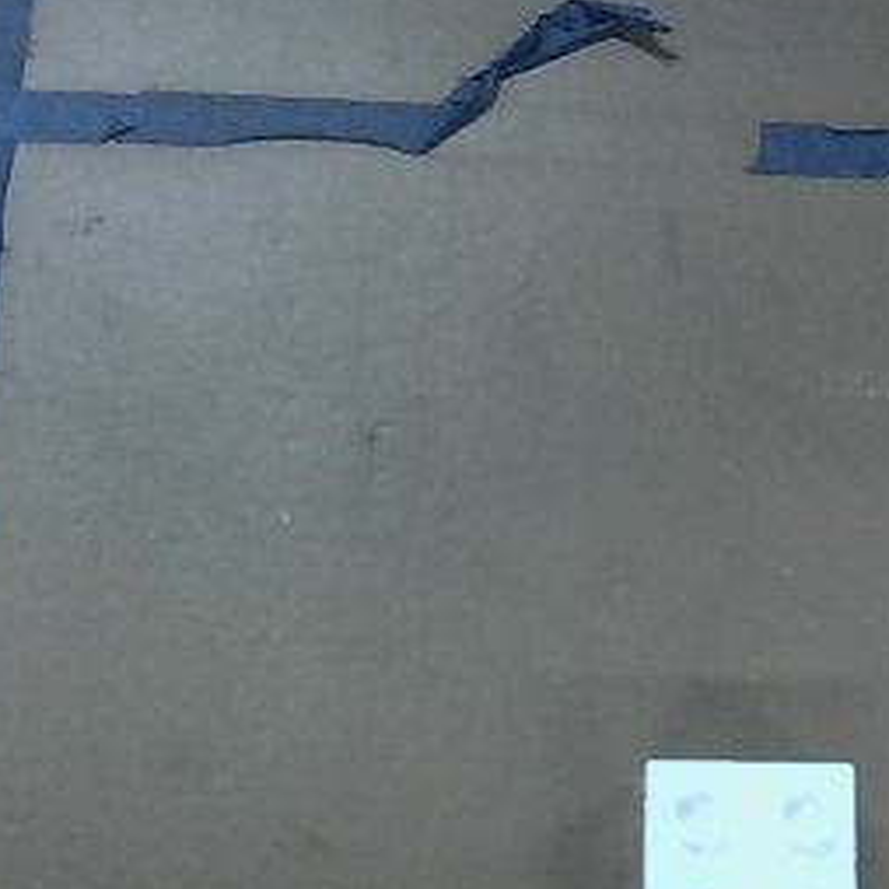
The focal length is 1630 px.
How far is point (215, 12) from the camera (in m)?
0.292
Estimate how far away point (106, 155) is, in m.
0.285
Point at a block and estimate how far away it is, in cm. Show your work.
Pixel: (750, 841)
Edges: (645, 869), (855, 869)
Size in the image = 855 - 645 = 210 px
True size ~ 3.1 cm
Distance = focal length * true size / size in the image = 1630 * 3.1 / 210 = 24.1 cm
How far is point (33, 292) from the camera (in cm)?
27.8
